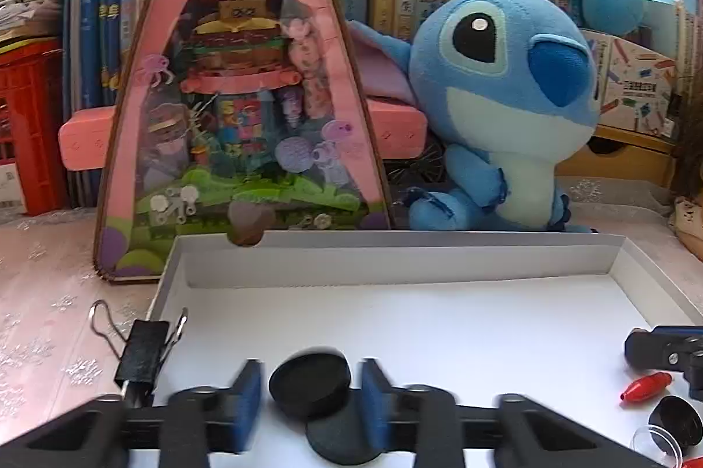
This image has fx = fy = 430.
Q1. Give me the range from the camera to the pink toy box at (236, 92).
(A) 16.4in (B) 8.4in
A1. B

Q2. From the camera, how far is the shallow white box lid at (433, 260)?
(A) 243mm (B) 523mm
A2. A

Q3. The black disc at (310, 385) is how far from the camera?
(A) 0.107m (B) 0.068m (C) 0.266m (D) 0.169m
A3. D

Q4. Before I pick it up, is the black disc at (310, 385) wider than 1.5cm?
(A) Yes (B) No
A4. A

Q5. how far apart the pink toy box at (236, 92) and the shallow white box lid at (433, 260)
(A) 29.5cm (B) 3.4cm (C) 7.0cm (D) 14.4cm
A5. D

